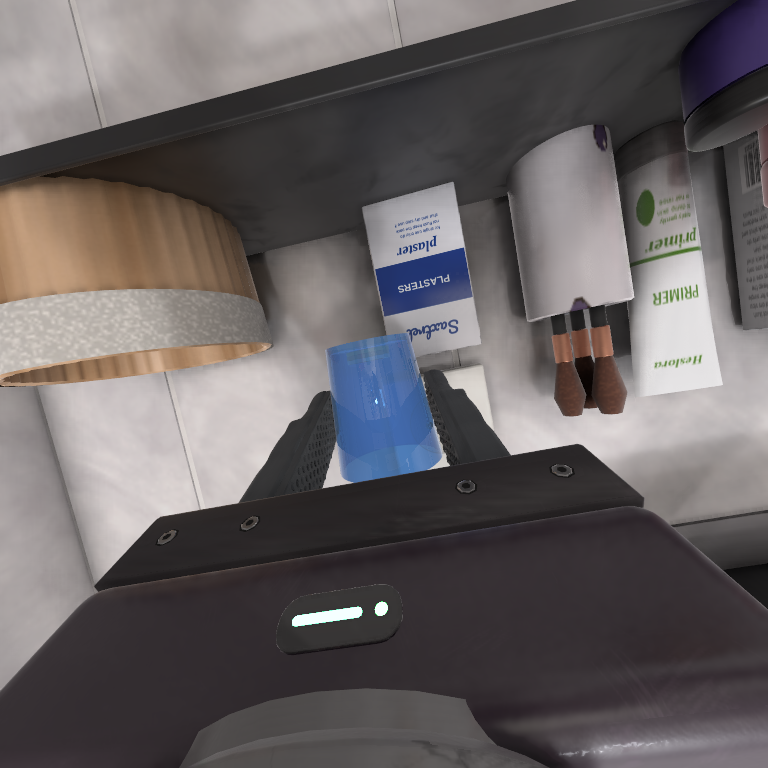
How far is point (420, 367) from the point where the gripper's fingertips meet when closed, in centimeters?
7.4

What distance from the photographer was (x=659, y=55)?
5.17 inches

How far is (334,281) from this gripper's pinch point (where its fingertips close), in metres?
0.118

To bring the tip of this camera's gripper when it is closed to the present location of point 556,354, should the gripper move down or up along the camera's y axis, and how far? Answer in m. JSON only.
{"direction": "up", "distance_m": 0.030}

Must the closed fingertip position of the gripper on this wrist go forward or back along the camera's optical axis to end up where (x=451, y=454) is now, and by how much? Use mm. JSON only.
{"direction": "back", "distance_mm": 77}

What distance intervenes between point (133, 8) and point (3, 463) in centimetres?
37.4

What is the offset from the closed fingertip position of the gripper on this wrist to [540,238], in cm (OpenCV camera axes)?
(10.0, -10.1, 0.1)

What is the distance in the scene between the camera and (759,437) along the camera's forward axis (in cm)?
24.0

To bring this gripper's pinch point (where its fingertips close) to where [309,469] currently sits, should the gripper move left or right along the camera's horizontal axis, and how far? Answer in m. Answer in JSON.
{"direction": "left", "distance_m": 0.028}

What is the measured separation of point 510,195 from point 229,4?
0.267 meters

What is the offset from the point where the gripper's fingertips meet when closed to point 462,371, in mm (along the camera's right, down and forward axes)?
(65, -19, 52)

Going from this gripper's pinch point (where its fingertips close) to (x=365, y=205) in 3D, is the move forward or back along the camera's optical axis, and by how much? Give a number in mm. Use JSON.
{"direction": "forward", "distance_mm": 20}

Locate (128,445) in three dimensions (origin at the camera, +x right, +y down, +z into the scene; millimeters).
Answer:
(-230, 55, 267)

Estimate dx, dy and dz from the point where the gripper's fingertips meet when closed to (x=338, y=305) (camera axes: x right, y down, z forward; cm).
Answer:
(-3.6, -7.4, 6.2)

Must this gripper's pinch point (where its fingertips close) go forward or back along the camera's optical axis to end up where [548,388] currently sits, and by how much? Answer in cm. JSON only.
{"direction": "forward", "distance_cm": 5.9}

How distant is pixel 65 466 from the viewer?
0.271 m

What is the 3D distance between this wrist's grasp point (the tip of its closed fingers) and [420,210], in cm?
13.0

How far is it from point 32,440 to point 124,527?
4.18 inches

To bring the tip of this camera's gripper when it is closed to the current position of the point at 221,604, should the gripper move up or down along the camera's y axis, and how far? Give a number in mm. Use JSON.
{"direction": "down", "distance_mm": 29}

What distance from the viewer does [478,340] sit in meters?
0.205
